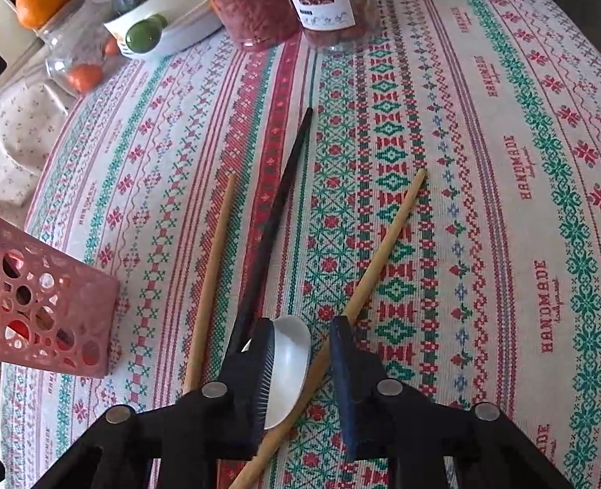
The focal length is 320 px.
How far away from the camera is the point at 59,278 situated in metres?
0.141

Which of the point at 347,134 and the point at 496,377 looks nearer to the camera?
the point at 496,377

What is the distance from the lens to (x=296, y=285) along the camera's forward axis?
148 mm

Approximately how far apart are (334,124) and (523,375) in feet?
0.532

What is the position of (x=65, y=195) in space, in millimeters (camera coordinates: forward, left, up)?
(252, 232, 49)

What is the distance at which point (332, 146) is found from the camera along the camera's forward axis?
6.77 inches

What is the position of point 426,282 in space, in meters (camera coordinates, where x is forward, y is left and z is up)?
(0.129, -0.053, -0.016)

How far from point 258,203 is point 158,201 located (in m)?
0.078

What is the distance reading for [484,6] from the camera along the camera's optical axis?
7.05 inches

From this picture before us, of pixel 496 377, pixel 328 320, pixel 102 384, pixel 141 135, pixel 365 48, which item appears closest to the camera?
pixel 496 377

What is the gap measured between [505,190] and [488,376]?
0.086 meters

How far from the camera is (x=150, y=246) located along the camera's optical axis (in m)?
0.187

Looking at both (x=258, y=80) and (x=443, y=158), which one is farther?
(x=258, y=80)

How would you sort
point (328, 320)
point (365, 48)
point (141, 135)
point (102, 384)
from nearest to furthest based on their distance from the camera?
point (328, 320) → point (102, 384) → point (365, 48) → point (141, 135)

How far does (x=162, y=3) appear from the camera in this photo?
20.5cm

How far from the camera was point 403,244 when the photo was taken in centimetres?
13.9

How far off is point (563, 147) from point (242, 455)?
0.198m

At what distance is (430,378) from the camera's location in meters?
0.113

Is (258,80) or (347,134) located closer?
(347,134)

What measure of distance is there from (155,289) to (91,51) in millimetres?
364

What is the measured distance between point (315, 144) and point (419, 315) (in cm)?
10.8

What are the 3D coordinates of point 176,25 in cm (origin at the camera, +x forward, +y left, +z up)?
(22.8, 11.3, 20.0)

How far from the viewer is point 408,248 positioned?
0.450 feet
